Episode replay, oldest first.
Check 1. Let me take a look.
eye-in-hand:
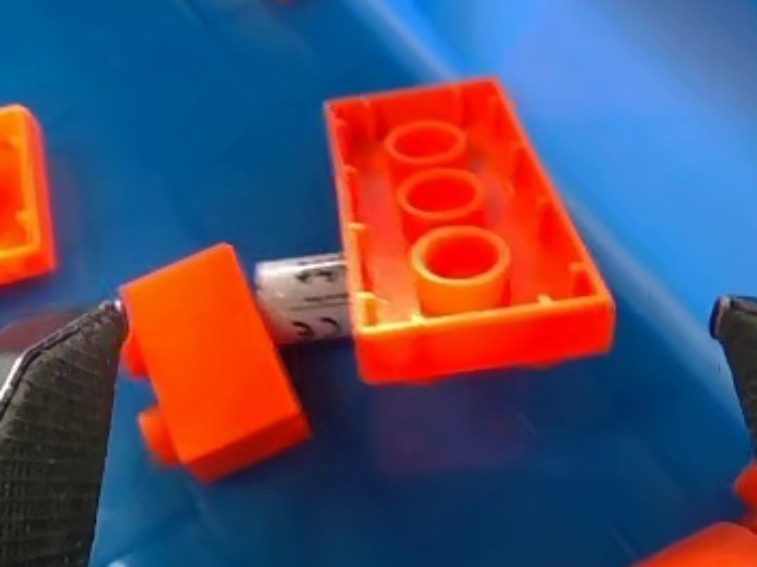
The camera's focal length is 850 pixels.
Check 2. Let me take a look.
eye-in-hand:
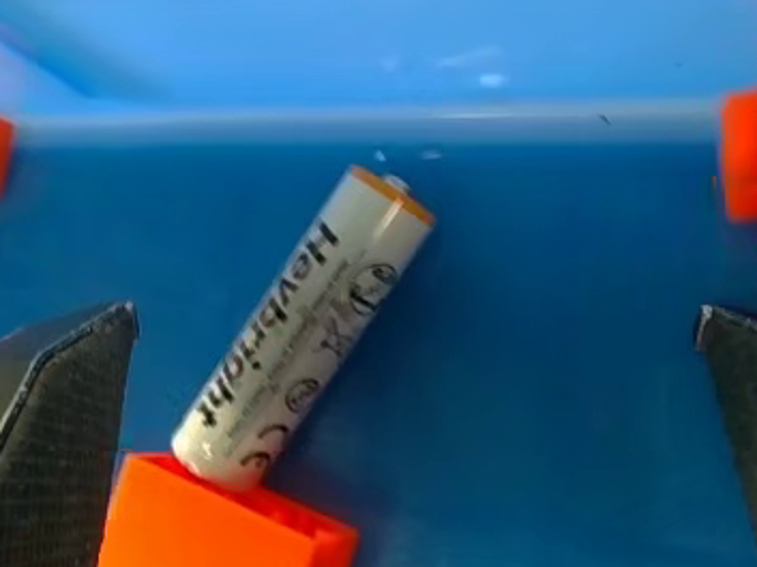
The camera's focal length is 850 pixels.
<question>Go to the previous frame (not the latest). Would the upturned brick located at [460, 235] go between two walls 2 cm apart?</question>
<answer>Nope.</answer>
